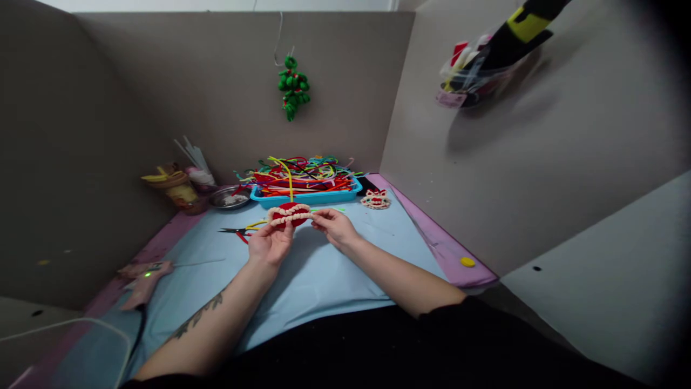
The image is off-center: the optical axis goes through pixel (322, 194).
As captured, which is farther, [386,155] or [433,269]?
[386,155]

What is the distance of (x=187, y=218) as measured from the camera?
1.766 ft

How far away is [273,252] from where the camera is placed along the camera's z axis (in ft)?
1.045

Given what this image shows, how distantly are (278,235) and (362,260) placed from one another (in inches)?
7.24

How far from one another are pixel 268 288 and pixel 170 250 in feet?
1.015

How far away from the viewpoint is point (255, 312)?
29.5 centimetres

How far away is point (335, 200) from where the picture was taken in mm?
575

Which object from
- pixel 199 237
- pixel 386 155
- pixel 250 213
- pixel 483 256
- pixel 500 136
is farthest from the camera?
pixel 386 155

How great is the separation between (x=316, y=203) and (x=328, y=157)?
0.267m

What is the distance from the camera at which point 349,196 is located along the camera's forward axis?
587 mm

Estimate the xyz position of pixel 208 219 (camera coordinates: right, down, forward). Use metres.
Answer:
(-0.357, 0.104, 0.530)

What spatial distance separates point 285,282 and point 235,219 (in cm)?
30.6

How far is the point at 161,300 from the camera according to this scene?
1.053 ft

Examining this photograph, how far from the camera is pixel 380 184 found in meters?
0.684

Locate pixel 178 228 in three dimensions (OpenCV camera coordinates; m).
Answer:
(-0.421, 0.132, 0.493)

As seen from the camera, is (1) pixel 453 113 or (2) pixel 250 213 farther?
(2) pixel 250 213

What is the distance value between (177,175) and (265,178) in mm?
232

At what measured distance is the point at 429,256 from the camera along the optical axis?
39.1 cm

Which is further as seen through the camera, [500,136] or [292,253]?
[292,253]

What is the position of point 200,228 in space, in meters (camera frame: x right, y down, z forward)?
(-0.358, 0.130, 0.495)

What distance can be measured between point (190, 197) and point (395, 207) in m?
0.644

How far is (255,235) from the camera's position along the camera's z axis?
34.5 cm

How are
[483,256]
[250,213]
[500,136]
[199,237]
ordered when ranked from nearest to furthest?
[500,136] < [483,256] < [199,237] < [250,213]
